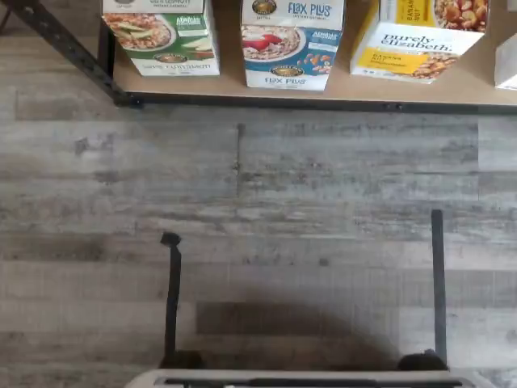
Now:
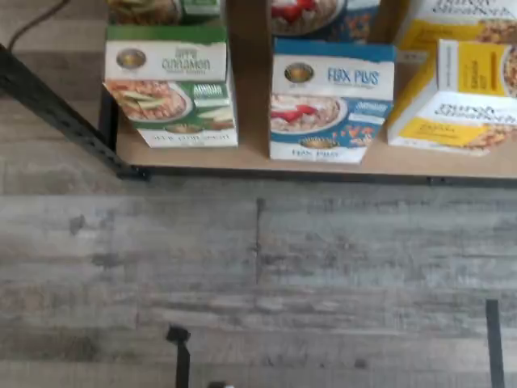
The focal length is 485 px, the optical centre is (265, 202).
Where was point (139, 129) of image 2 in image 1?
[132, 58]
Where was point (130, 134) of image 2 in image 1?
[125, 64]
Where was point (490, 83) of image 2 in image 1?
[423, 16]
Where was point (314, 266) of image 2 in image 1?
[287, 182]
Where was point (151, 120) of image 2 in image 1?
[142, 49]
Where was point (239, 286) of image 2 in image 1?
[222, 199]
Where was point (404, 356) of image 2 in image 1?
[360, 256]
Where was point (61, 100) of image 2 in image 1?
[67, 30]
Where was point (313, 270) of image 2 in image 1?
[285, 185]
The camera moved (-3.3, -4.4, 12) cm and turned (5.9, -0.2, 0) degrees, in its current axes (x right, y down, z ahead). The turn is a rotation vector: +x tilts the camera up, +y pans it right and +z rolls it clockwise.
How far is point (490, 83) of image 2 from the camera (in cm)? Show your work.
Match in image 1: (423, 16)
Lens distortion: small
With the camera's turn undone = (423, 16) rotated by (-5.9, 0.2, 0) degrees = (420, 71)
Disparity in x = 420 - 490 = -70 px
Pixels from centre = 420 - 265 = 155 px
Depth = (focal length * move right - pixels from centre * move ahead) / disparity = (485 * (-3.3) - 155 * 12) / (-70) = (-1600.5 - 1860) / (-70) = -3460.5 / (-70) = 49.4 cm
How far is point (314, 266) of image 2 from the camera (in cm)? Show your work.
Match in image 1: (287, 182)
Lens distortion: small
With the camera's turn undone = (287, 182) rotated by (-5.9, 0.2, 0) degrees = (289, 232)
Disparity in y = 232 - 266 = -34 px
Pixels from centre = 232 - 202 = 30 px
Depth = (focal length * move down - pixels from centre * move ahead) / disparity = (485 * (-4.4) - 30 * 12) / (-34) = (-2134 - 360) / (-34) = -2494 / (-34) = 73.4 cm
